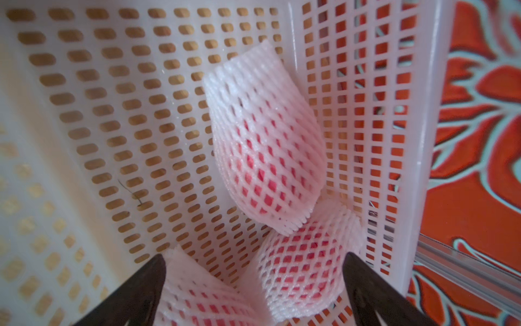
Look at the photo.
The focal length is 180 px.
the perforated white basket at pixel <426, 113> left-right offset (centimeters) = 12 right
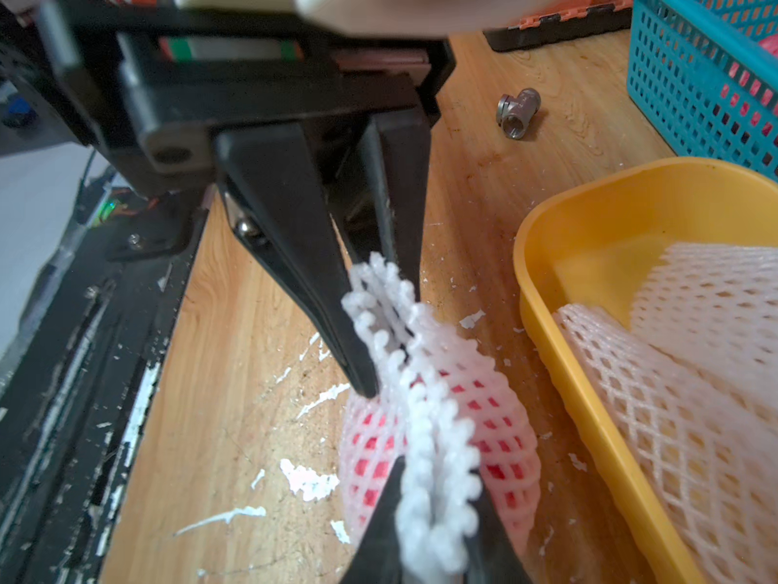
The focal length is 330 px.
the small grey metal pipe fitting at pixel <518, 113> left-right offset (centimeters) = 8 right
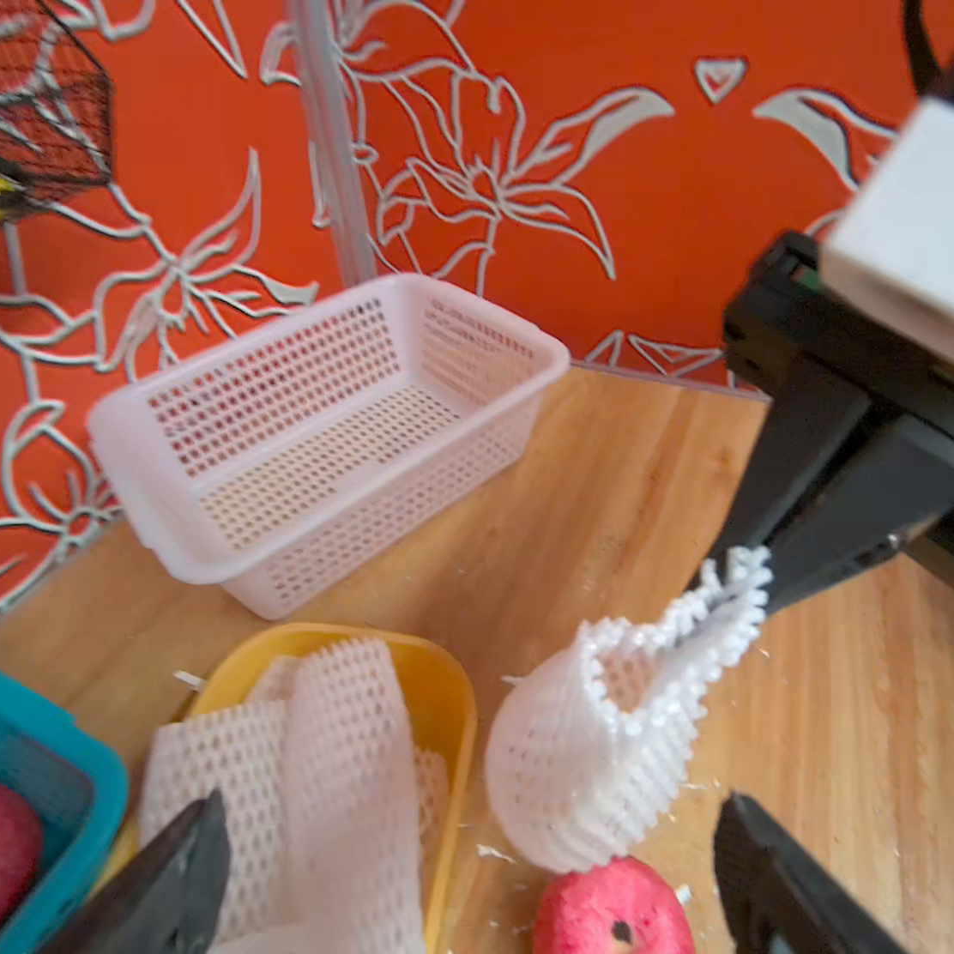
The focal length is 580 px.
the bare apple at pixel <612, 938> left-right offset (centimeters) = 6 right
